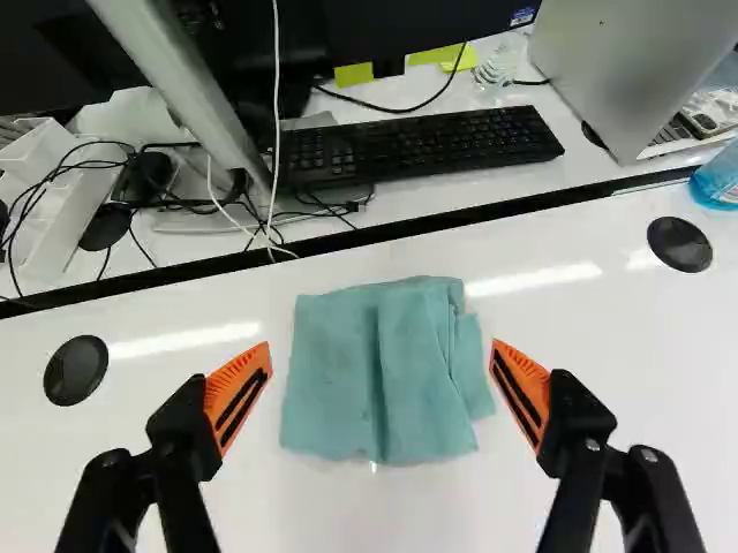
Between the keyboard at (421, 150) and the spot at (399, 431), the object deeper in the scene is the keyboard at (421, 150).
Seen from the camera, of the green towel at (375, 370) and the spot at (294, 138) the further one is the spot at (294, 138).
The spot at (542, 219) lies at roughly 39.9 centimeters from the camera.
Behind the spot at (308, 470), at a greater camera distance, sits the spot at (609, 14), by 6.7 centimeters.
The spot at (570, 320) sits 34.1 centimeters from the camera.
